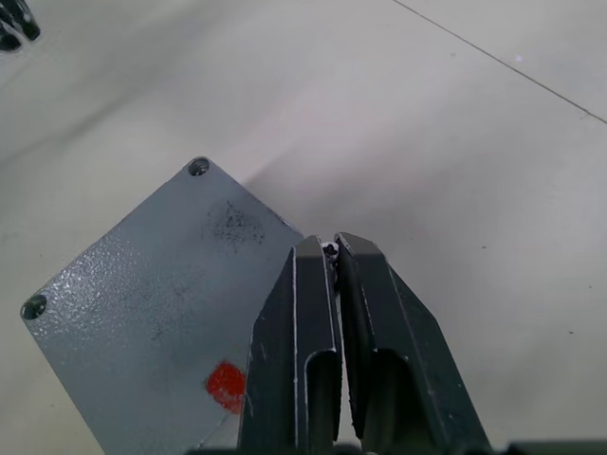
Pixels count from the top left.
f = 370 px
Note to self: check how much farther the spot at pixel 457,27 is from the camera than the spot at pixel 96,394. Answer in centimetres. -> 12.6
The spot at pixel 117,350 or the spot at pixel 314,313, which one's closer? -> spot at pixel 314,313
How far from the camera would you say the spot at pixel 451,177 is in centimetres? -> 17.6
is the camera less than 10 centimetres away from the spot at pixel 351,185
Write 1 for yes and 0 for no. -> 0
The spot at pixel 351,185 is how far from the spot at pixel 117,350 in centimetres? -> 12.2
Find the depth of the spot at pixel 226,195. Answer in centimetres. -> 12.6
